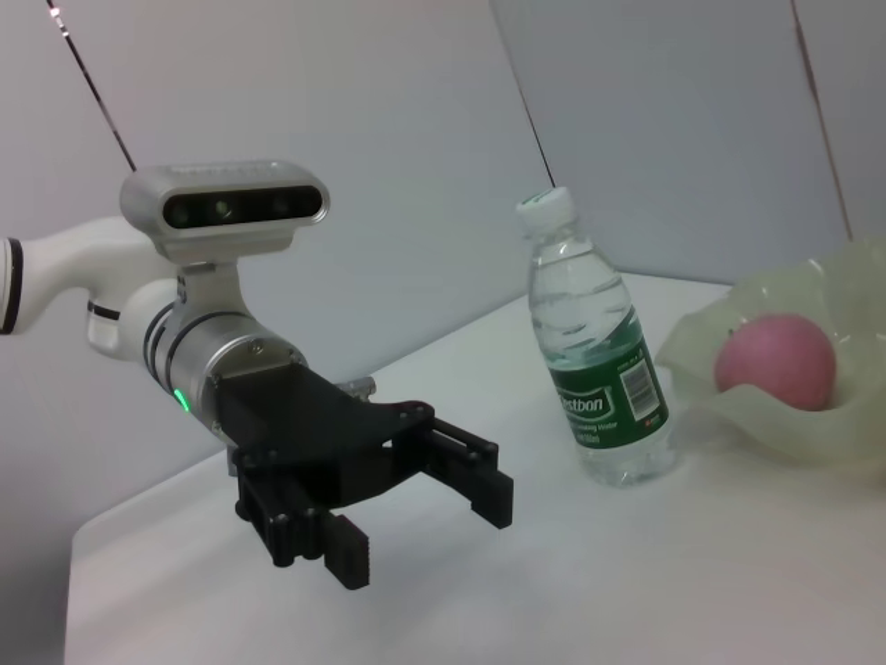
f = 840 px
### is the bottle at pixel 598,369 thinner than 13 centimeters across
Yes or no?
yes

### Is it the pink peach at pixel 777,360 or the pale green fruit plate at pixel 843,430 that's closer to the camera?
the pale green fruit plate

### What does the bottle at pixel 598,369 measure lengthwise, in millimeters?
~179 millimeters

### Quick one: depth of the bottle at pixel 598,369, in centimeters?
~47.7 centimeters

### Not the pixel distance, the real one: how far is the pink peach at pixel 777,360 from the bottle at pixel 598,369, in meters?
~0.101 meters

